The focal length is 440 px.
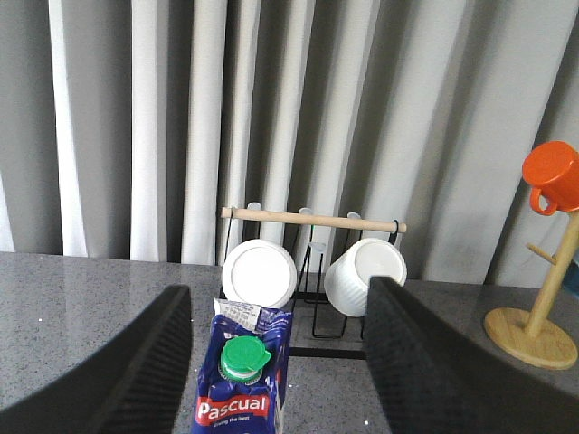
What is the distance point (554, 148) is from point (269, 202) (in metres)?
0.420

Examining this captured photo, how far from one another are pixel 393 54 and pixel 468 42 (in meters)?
0.117

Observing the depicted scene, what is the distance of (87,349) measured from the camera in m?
0.561

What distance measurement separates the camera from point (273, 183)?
2.389ft

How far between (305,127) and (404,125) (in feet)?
0.514

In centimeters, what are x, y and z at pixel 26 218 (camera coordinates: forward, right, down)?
(72.6, -42.7, 3.5)

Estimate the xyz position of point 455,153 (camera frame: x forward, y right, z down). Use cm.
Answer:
(74.9, 27.8, -7.4)

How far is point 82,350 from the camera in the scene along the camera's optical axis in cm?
55.8

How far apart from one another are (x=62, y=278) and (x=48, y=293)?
3.8 cm

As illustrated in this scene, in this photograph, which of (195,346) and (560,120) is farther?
(560,120)

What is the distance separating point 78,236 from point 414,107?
0.576 meters

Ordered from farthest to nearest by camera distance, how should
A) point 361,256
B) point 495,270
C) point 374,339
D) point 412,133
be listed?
point 495,270, point 412,133, point 361,256, point 374,339

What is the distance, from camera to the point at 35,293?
645mm

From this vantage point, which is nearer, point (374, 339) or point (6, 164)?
point (374, 339)

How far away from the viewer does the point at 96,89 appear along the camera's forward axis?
65.6cm

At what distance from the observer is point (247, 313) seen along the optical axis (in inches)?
13.86

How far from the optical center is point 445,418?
73 mm

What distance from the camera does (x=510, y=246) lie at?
0.820 meters

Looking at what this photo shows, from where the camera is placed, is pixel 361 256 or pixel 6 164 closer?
pixel 361 256

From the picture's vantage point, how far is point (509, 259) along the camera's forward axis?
0.833 metres

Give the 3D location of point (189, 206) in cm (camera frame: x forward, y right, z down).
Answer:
(73.2, -16.6, 1.6)

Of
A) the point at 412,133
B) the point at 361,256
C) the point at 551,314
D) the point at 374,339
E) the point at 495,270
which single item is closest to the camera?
the point at 374,339

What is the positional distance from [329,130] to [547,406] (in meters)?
0.644
